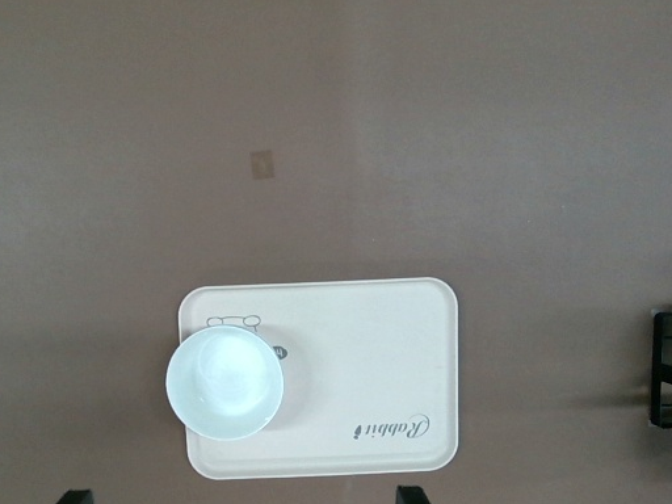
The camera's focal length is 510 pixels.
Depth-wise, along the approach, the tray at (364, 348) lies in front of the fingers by 40.2 centimeters.
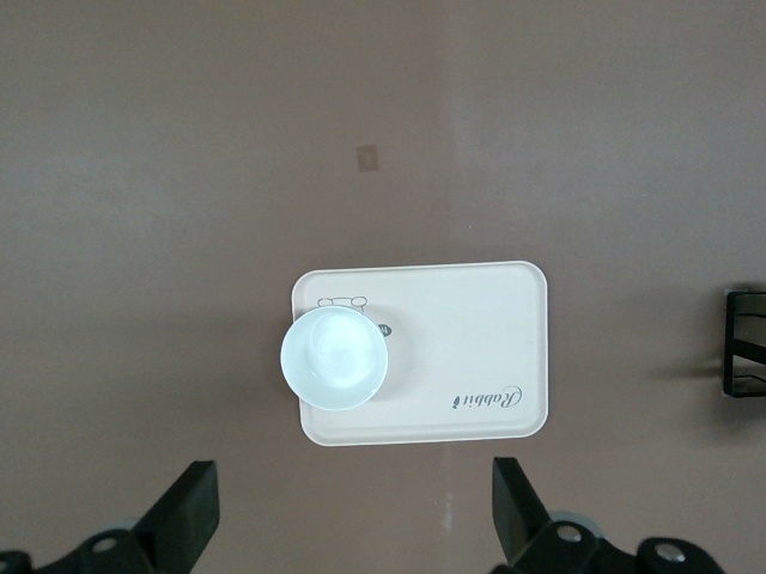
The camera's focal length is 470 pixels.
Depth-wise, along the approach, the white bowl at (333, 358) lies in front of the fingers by 38.7 centimeters.
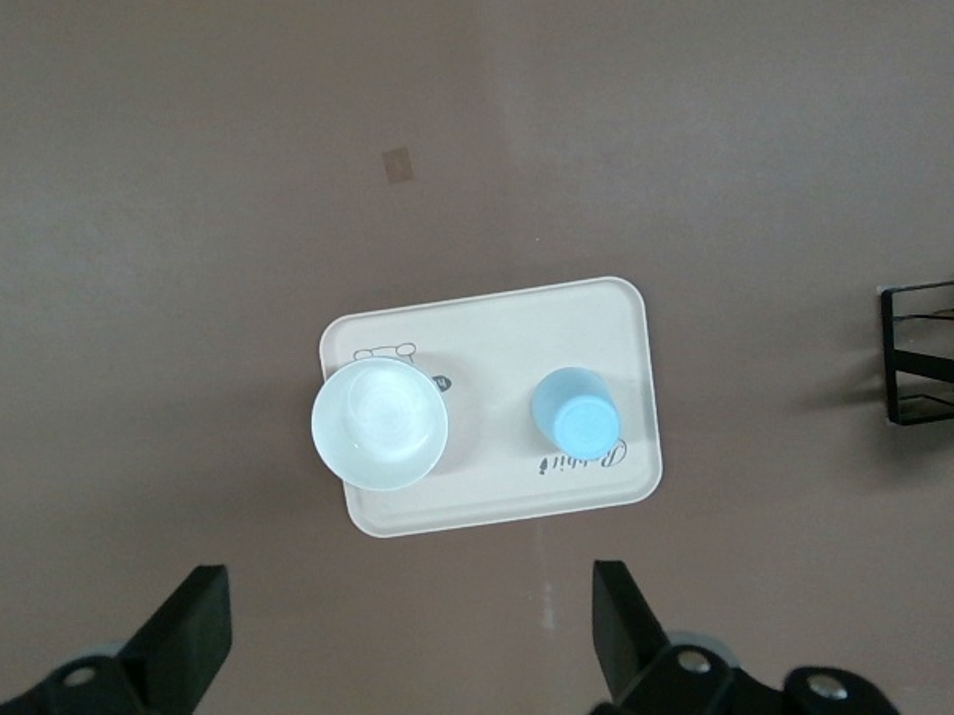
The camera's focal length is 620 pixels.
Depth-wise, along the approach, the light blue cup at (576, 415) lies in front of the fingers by 33.6 centimeters.
